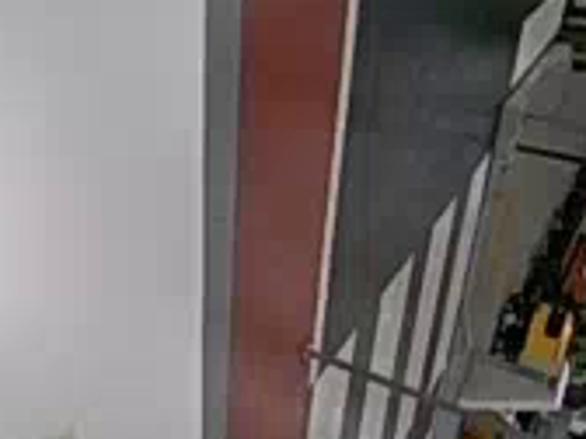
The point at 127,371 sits 54.5 centimetres from the camera.
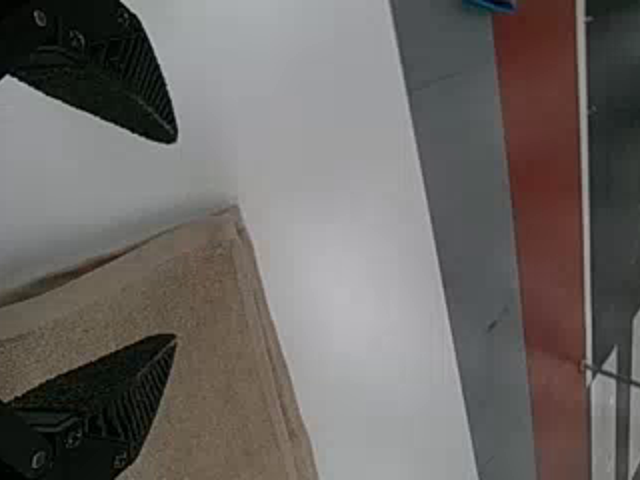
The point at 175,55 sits 26.7 centimetres from the camera.
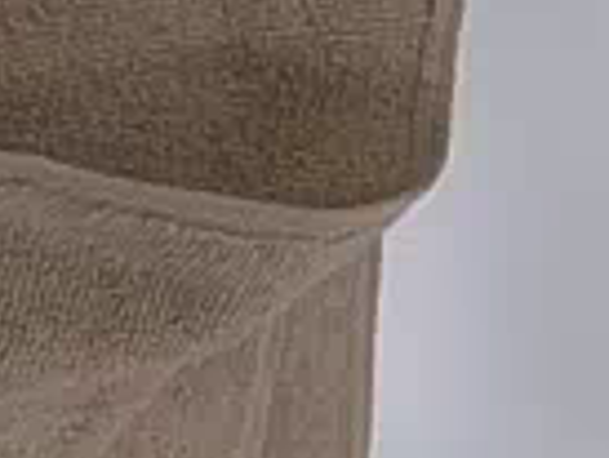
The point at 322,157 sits 25.3 centimetres from the camera.
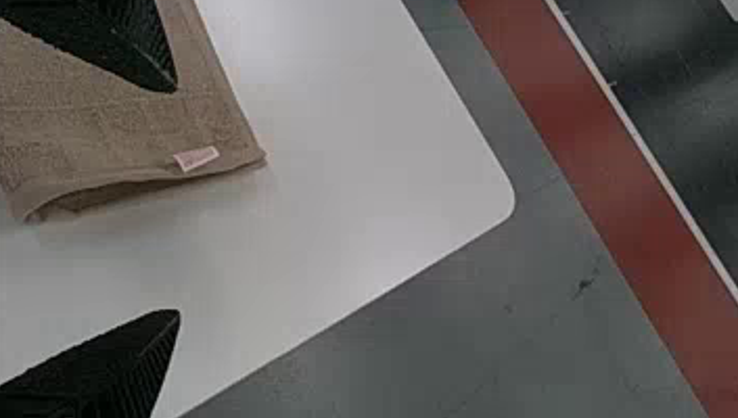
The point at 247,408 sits 102.8 centimetres from the camera.
